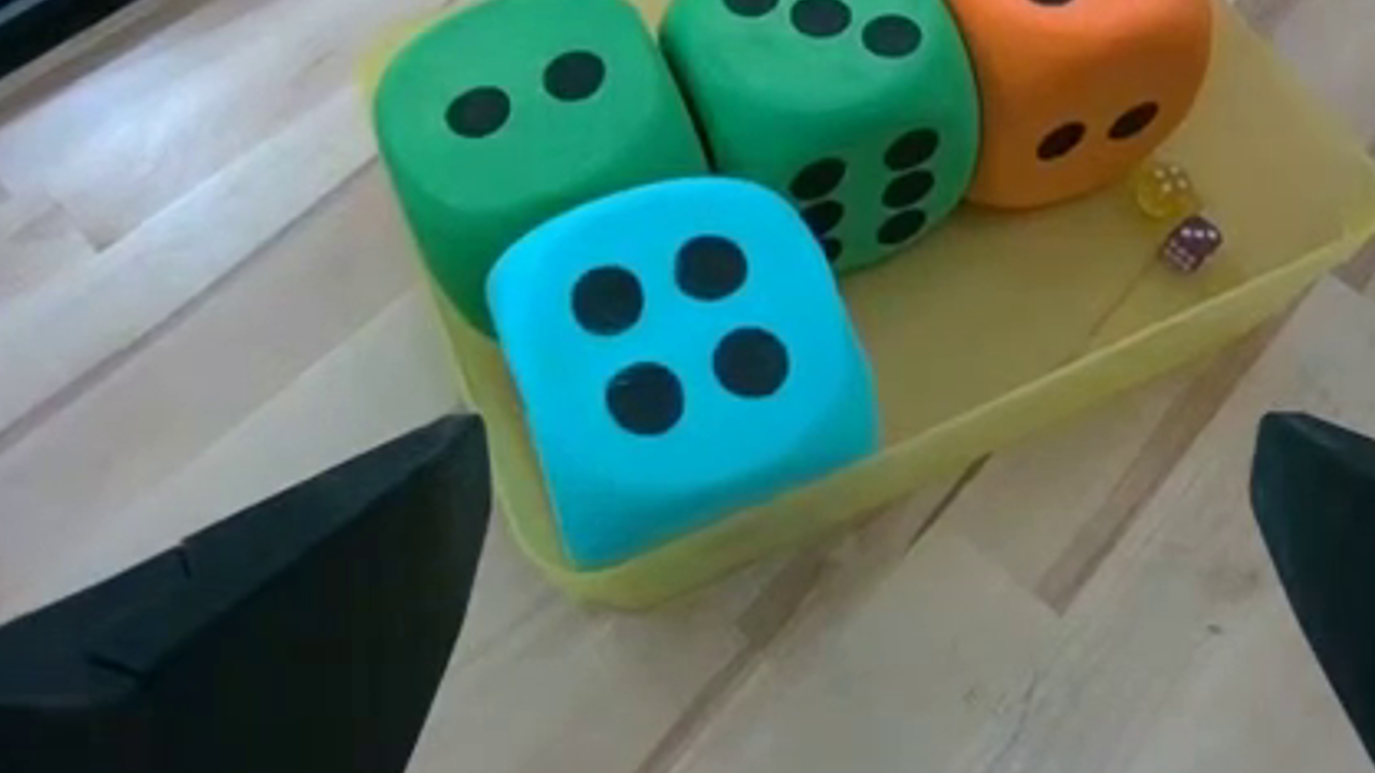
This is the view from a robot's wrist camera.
Q1. how wide the dice located at <682, 350> is? Give it in inches.
A1. Around 3.0 inches

Q2. Between the teal die located at <814, 44> and the yellow tray located at <1024, 317>, which is nearer the lens?
A2. The teal die

Q3. How far does the dice located at <682, 350> lie from the point of view of this shot? Give it in inches.
A3. Around 9.5 inches

